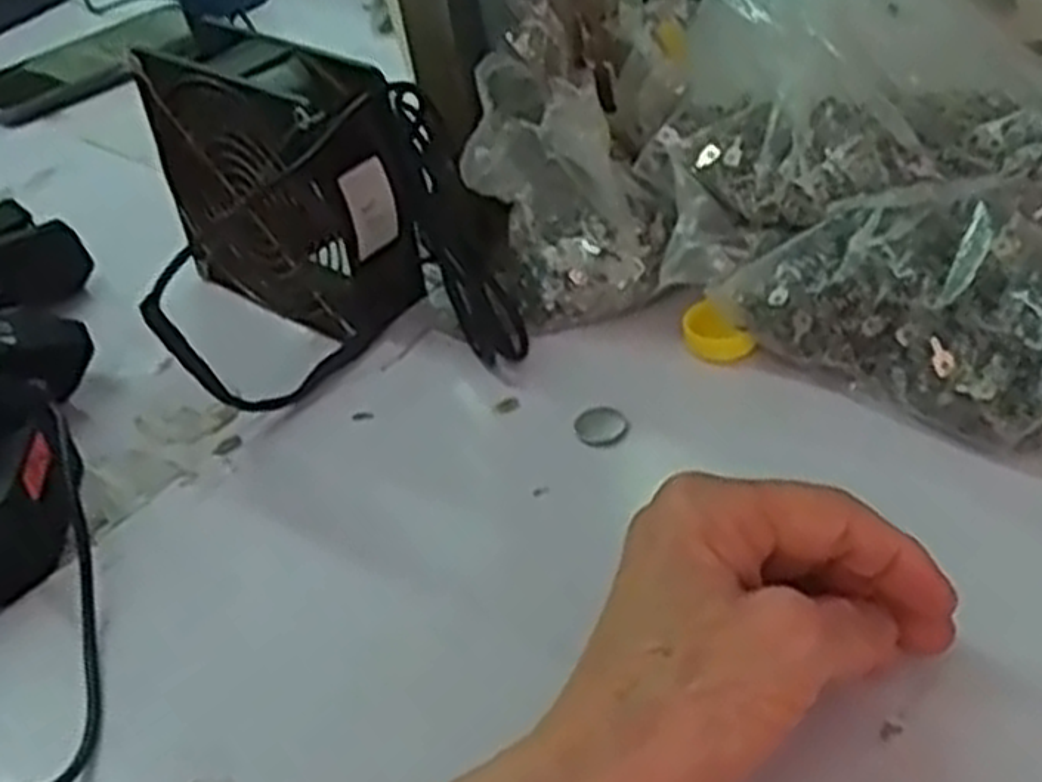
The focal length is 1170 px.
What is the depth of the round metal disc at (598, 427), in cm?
43.5
